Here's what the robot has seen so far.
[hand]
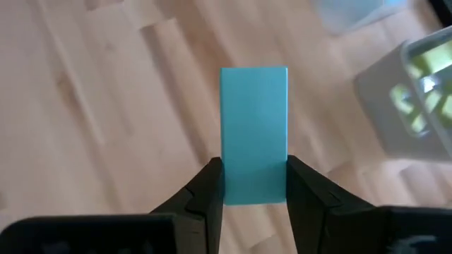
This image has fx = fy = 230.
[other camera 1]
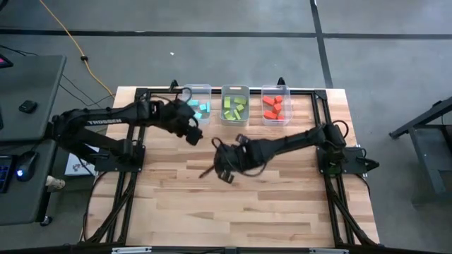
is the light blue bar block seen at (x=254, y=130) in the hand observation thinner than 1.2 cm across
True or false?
false

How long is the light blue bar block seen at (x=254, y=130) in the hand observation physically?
Maybe 5.7 cm.

